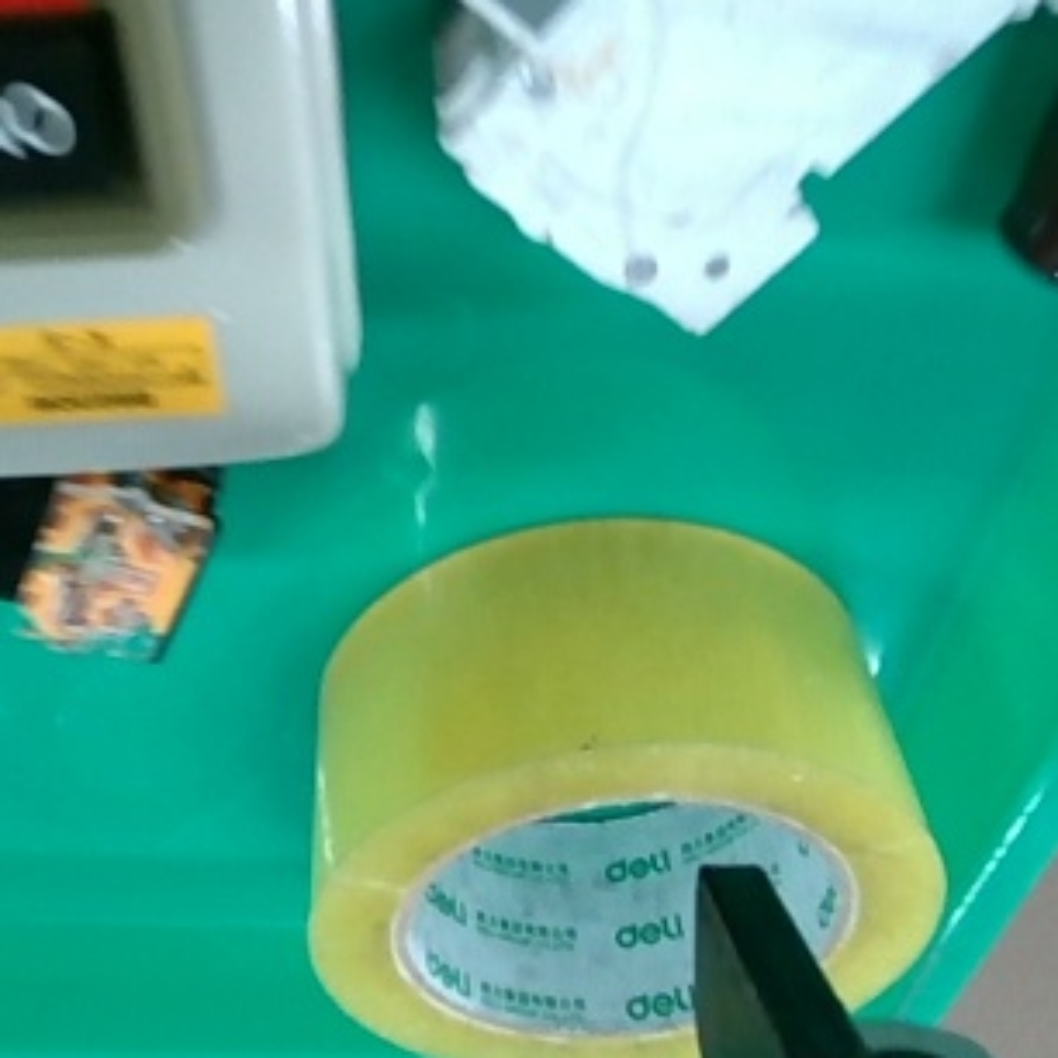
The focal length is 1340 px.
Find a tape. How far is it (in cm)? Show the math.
Position in the image: (592, 710)
Edges: (319, 802), (917, 802)
Size in pixels = 917 - 319 = 598 px
Actual size: about 10.0 cm
Depth = focal length * actual size / size in pixels = 1340 * 10.0 / 598 = 22.4 cm
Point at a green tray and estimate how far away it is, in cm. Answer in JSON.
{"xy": [1038, 478], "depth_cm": 23.2}
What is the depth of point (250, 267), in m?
0.15
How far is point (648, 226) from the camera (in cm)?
16.1
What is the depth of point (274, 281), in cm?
14.8
